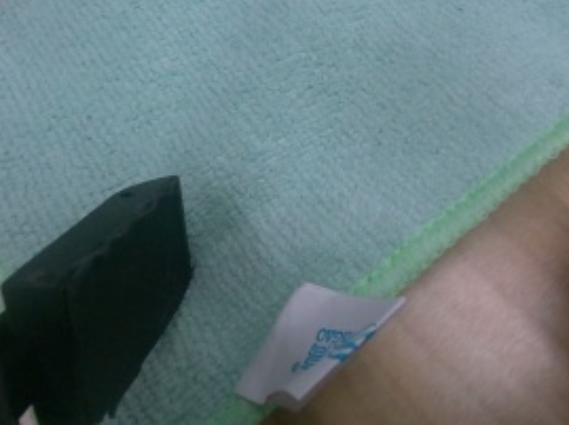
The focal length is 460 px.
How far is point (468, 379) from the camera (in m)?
0.089
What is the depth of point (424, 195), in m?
0.104
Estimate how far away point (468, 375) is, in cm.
9.0
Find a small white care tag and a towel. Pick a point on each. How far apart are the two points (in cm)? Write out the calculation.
Small white care tag: at (326, 324), depth ≈ 8.1 cm
Towel: at (345, 66), depth ≈ 11.8 cm
Gap in the image plane ≈ 5.4 cm
Depth gap = 11.8 − 8.1 = 3.7 cm
Total distance = √(gap in the image plane² + depth gap²) = √(5.4² + 3.7²) = 6.5 cm
